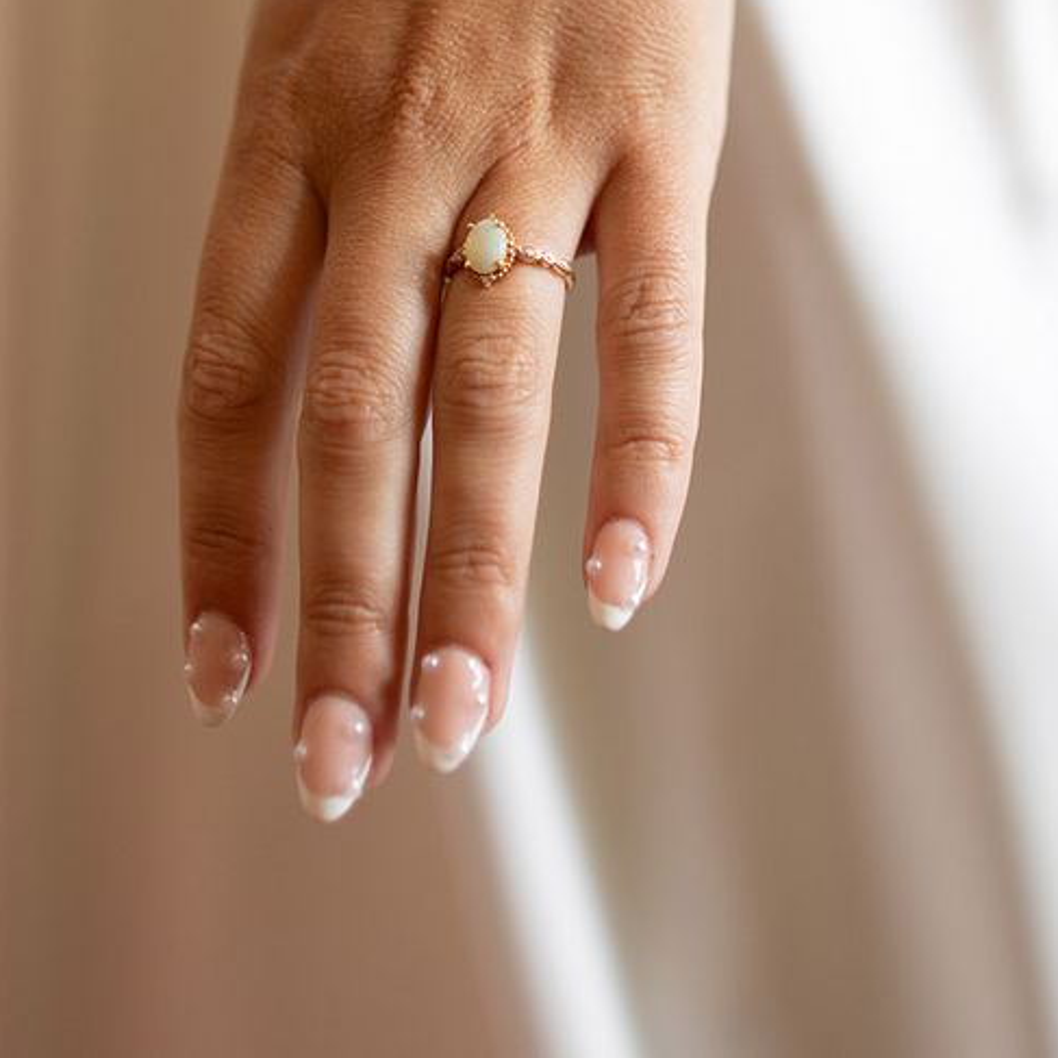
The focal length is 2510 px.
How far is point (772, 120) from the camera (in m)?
0.436
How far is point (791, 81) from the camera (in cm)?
43.4
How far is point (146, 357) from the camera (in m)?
0.484
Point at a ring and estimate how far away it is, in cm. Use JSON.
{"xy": [496, 255], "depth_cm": 39.0}
